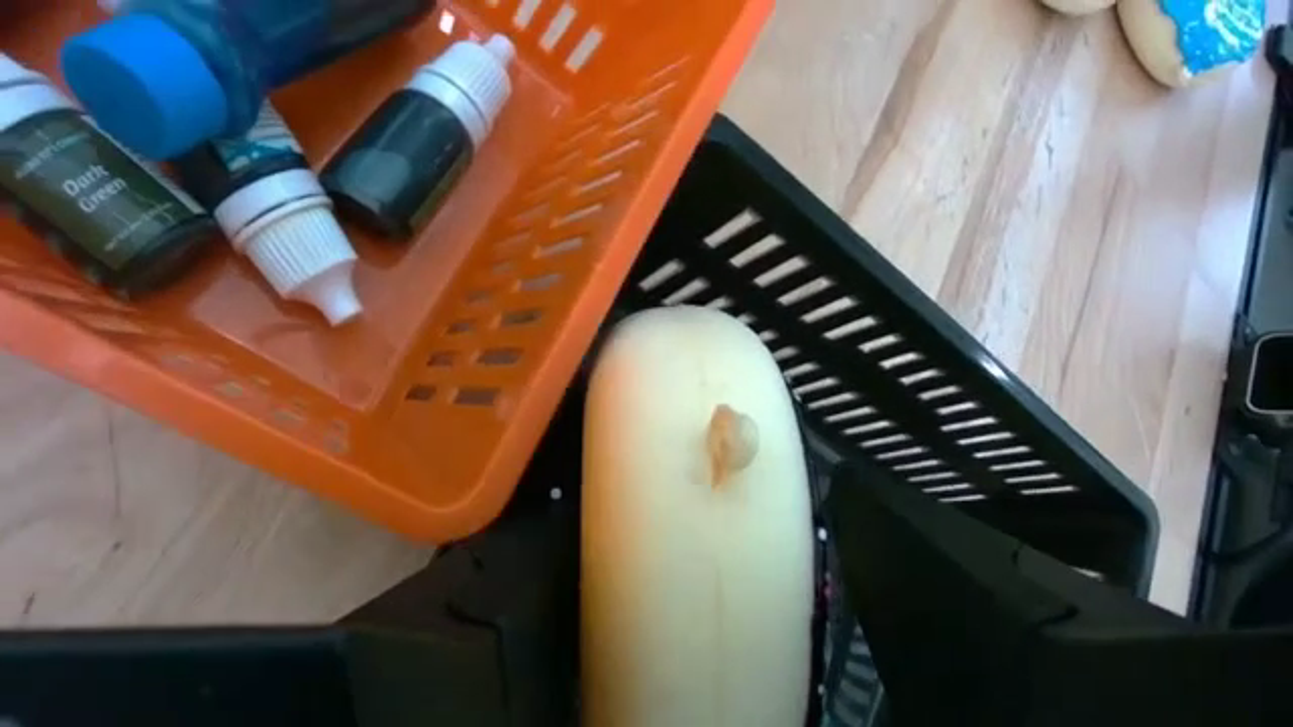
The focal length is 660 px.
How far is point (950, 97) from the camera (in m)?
0.226
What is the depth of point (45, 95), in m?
0.097
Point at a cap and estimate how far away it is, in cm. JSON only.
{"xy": [136, 71], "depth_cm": 8.4}
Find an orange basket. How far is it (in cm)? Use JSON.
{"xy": [388, 410], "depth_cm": 12.4}
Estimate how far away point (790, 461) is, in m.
0.075
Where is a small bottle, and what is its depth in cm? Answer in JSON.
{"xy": [392, 172], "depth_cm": 11.8}
